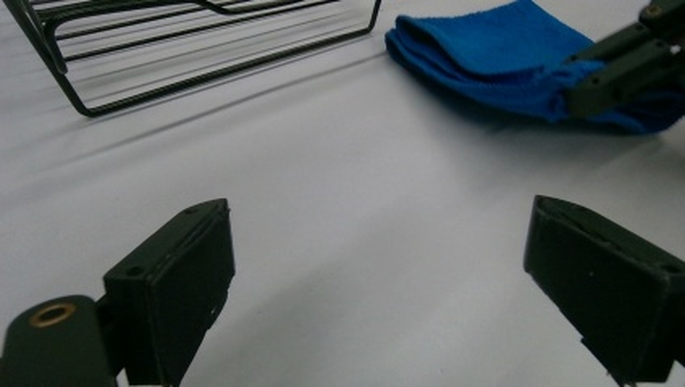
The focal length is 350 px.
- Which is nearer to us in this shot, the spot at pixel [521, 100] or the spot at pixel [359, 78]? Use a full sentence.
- Of the spot at pixel [521, 100] and the spot at pixel [359, 78], the camera is closer to the spot at pixel [521, 100].
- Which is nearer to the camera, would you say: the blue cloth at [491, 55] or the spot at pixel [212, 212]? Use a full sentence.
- From the camera's viewpoint, the closer of the blue cloth at [491, 55] and the spot at pixel [212, 212] is the spot at pixel [212, 212].
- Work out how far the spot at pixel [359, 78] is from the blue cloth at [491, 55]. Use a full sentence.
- The actual distance between the spot at pixel [359, 78] and the blue cloth at [491, 55] is close to 9.6 centimetres.
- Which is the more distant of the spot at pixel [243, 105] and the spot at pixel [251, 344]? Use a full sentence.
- Checking the spot at pixel [243, 105] against the spot at pixel [251, 344], the farther from the camera turns out to be the spot at pixel [243, 105].
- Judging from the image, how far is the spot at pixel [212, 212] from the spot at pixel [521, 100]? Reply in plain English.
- Straight-line distance, the spot at pixel [212, 212] to the spot at pixel [521, 100]: 17.3 centimetres.
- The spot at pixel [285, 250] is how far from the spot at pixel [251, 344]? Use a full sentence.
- From the spot at pixel [251, 344] to the spot at pixel [285, 250] it is 4.0 centimetres.
